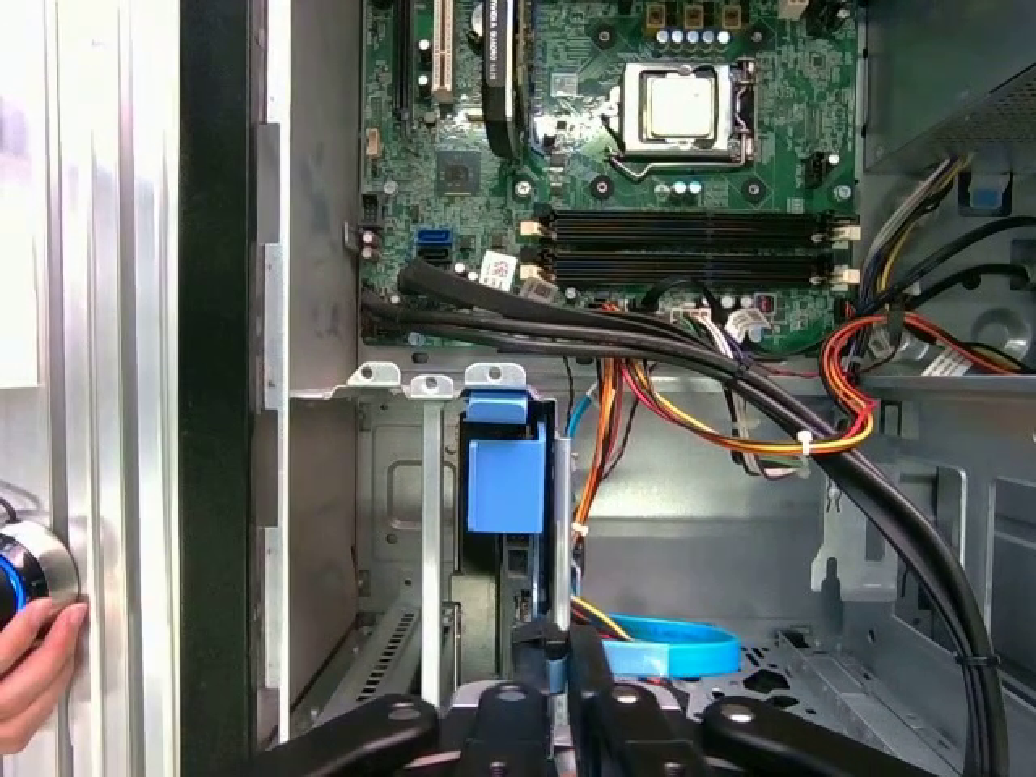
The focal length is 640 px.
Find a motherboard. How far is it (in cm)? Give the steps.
Pixel: (577, 152)
Edges: (363, 175), (853, 175)
Span in the image = 853 − 363 = 490 px
Real span ≈ 24.4 cm
Depth = focal length × real span ÷ span in the image = 640 × 24.4 ÷ 490 = 31.9 cm
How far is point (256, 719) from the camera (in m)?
0.171
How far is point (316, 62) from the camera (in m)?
0.254
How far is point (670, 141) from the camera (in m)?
0.311
